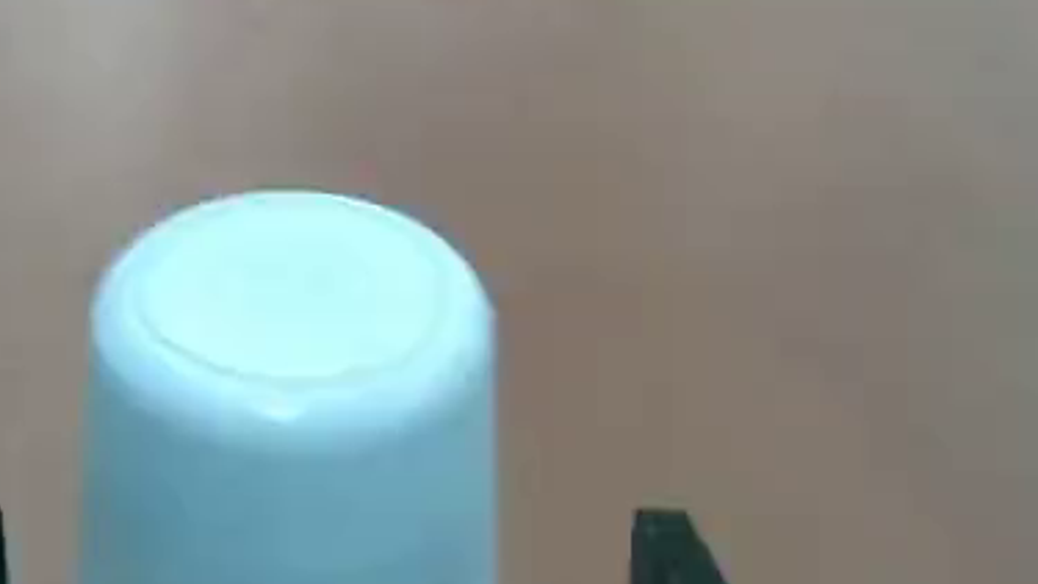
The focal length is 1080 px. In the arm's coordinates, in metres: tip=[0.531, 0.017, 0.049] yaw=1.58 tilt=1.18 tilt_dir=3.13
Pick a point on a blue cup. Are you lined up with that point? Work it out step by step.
Blue cup: at (294, 499)
Spot straight below the gripper: (324, 524)
Gap right in the picture ~ -0.003 m
Gap up in the picture ~ -0.011 m (as if seen from straight overhead; perspective puts the point's pixel above the landing spot)
Picture right, in the arm's axes = (cos(yaw), sin(yaw)) = (cos(1.58), sin(1.58)) = (-0.009, 1.000)
Picture up, in the arm's axes = (-sin(yaw), cos(yaw)) = (-1.000, -0.009)
Move = gap right * picture right + gap up * picture up = -0.003 * (-0.009, 1.000) + (-0.011) * (-1.000, -0.009) = (0.011, -0.003) m
Goal = tip + move = (0.531, 0.017) + (0.011, -0.003) = (0.542, 0.014) m
Length of the move = sqrt(0.011**2 + (-0.003)**2) = 0.011 m
Lined up (within 0.02 m)? 0.011 < 0.02, so yes
